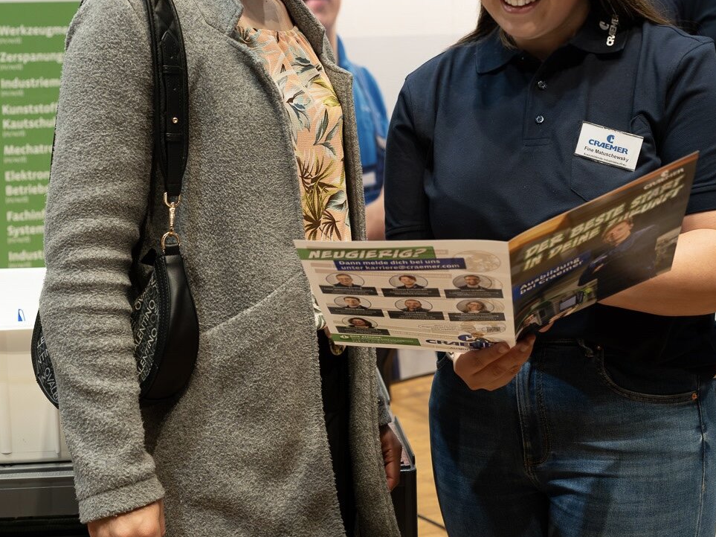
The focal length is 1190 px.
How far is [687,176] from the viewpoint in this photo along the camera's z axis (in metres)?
1.18

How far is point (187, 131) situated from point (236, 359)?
248 millimetres

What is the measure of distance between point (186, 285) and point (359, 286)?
22cm

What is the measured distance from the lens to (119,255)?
4.02ft

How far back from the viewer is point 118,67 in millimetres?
1197

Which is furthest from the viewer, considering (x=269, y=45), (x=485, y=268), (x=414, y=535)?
(x=414, y=535)

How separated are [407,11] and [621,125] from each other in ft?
11.5

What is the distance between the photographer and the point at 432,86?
4.91ft

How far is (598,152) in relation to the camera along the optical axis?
1326mm

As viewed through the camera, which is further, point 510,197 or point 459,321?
point 510,197

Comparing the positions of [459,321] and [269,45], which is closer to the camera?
[459,321]

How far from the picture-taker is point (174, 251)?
49.4 inches

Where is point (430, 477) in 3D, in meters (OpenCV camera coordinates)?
(0.24, 0.70, 4.05)

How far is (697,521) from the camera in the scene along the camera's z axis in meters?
1.42

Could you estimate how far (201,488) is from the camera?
1302mm

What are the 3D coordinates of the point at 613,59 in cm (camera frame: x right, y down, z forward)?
(30, -24, 136)

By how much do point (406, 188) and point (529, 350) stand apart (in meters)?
0.31

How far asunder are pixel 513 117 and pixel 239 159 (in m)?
0.34

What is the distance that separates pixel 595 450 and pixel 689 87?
429mm

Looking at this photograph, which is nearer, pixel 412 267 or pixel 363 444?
pixel 412 267

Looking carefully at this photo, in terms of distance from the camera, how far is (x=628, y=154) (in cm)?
131

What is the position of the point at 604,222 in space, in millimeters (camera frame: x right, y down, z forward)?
(233, -43, 1120)

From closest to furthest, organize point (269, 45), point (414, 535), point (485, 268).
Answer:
point (485, 268), point (269, 45), point (414, 535)
